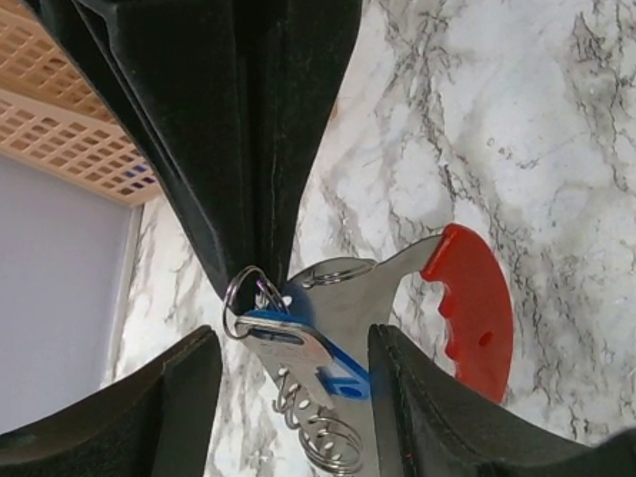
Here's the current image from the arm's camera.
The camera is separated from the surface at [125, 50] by 3.6 in.
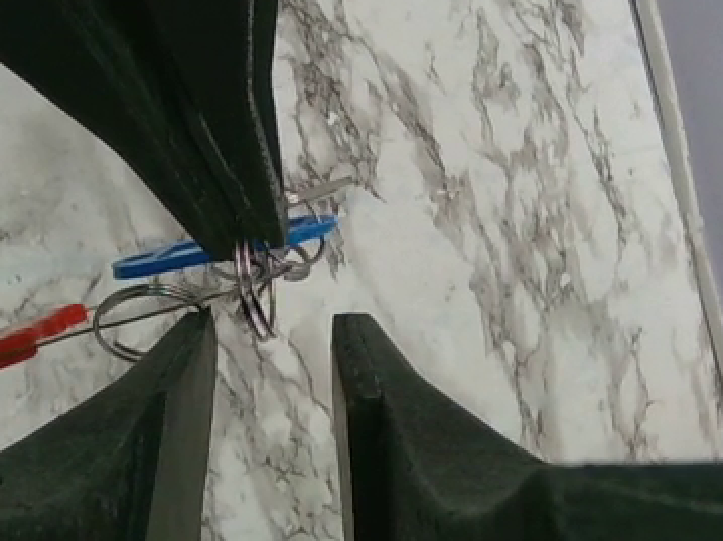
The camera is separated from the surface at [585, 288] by 22.1 in.
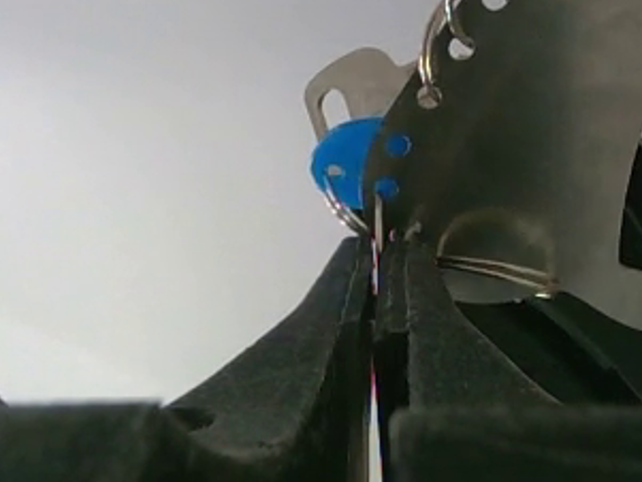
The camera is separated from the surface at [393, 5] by 27.1 in.
